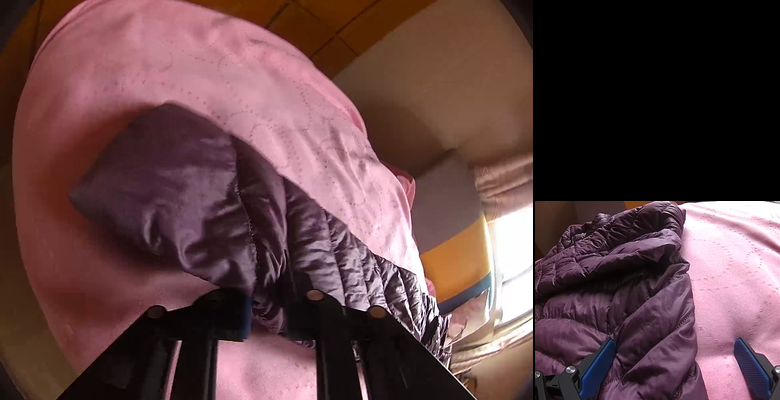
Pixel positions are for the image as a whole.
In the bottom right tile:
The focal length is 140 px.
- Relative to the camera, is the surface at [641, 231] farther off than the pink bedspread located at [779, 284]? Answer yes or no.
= yes
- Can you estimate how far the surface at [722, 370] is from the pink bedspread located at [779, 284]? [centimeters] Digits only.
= 11.6
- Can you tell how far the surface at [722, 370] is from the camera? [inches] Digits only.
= 3.5
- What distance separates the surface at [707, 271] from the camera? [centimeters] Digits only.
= 16.0
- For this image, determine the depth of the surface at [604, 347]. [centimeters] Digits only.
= 9.9
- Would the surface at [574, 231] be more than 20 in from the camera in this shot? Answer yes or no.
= no
